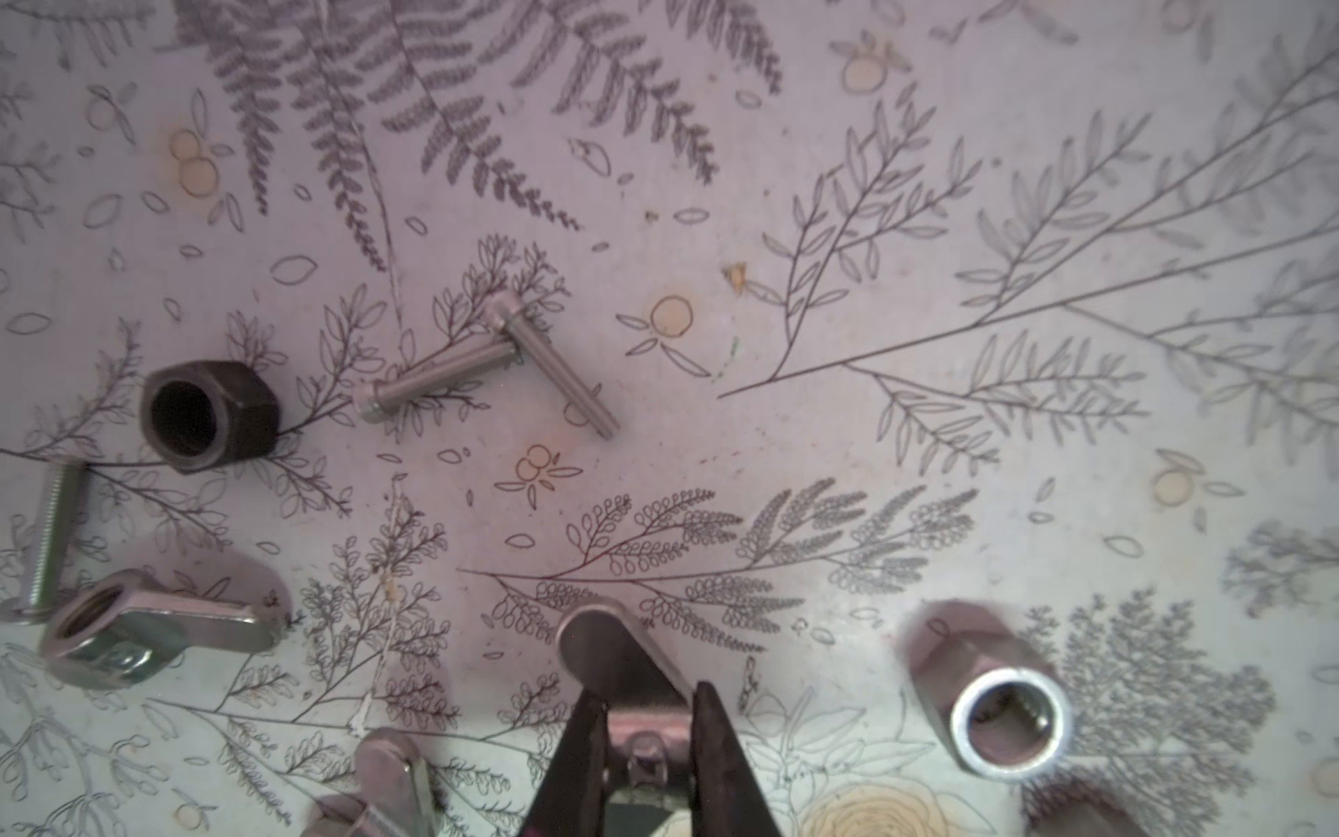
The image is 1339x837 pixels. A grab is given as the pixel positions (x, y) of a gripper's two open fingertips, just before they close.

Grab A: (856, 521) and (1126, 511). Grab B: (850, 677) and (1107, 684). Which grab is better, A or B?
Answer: B

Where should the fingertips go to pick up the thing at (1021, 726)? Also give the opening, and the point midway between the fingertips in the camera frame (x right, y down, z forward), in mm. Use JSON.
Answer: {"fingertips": [[888, 760], [1073, 612]], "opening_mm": 49, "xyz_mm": [69, 51, 100]}

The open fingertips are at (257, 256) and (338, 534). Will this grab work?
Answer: No

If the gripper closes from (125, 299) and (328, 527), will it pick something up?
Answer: Yes

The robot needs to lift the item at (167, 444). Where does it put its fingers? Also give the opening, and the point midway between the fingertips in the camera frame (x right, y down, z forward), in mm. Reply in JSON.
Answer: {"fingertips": [[206, 308], [246, 513]], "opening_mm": 43, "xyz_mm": [-95, -4, 104]}

